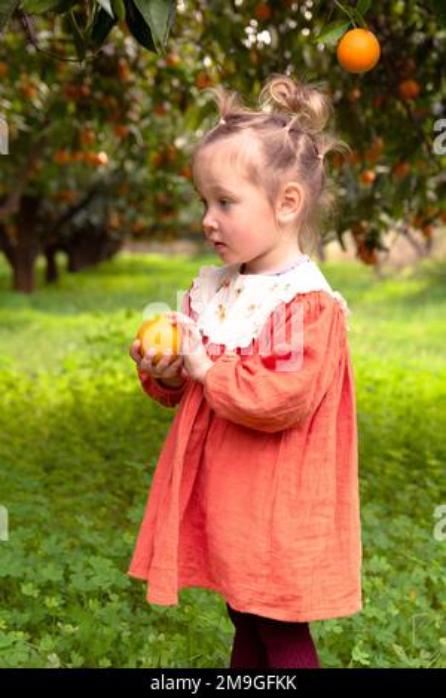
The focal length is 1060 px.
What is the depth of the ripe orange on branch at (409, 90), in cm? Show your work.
Endpoints: (398, 89), (419, 89)
Physical size: about 9.8 cm
Size in pixels = 419 - 398 = 21 px
Depth = focal length * physical size / size in pixels = 1060 * 9.8 / 21 = 494.7 cm
